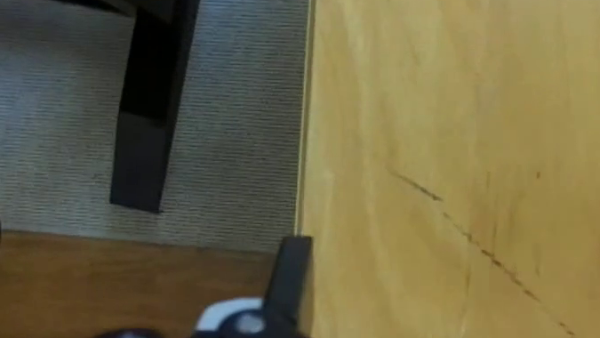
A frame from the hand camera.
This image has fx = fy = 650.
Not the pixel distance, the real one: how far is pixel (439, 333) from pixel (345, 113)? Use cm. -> approx. 9.4 cm
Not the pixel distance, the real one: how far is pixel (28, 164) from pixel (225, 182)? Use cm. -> approx. 33.5 cm
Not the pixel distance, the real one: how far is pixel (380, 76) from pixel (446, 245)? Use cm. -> approx. 7.1 cm
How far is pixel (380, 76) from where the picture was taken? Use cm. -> approx. 25.3 cm
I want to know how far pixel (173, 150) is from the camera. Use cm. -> approx. 110.7 cm
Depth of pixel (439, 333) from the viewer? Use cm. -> approx. 25.0 cm
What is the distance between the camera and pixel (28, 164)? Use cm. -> approx. 114.3 cm
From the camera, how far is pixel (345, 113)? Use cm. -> approx. 25.6 cm
